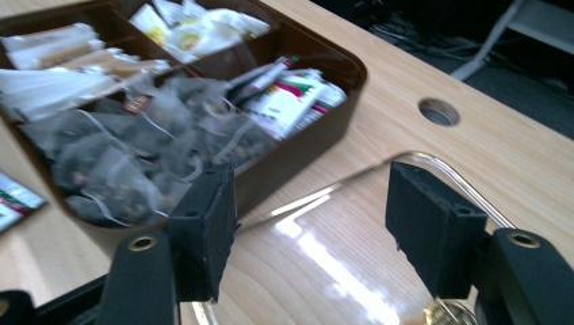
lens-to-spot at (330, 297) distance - 0.199 meters
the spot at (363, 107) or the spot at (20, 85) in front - the spot at (20, 85)
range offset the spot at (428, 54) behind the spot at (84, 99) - 1.527 meters
